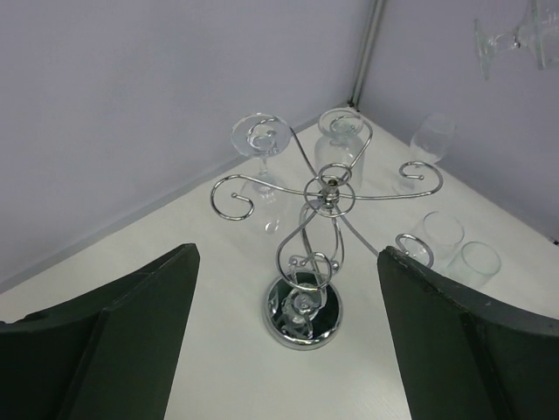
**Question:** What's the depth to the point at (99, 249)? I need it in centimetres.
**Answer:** 67.4cm

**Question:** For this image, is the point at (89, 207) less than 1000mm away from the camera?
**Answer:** yes

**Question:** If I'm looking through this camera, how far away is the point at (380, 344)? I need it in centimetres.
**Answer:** 59.4cm

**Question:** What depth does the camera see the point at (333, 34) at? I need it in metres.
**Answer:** 0.823m

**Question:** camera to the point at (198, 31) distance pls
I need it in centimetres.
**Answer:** 58.8cm

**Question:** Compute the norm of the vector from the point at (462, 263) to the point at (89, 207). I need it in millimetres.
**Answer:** 698mm

